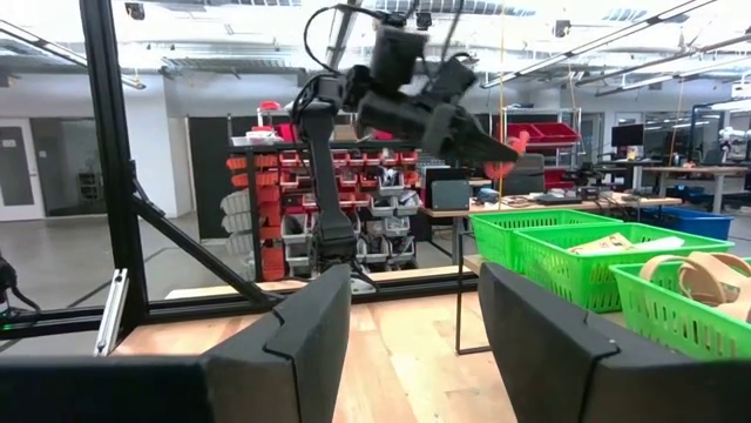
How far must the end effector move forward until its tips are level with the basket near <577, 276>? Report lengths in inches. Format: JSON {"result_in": 7.3}
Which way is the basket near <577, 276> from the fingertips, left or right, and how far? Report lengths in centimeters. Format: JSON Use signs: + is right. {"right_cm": 15.7}
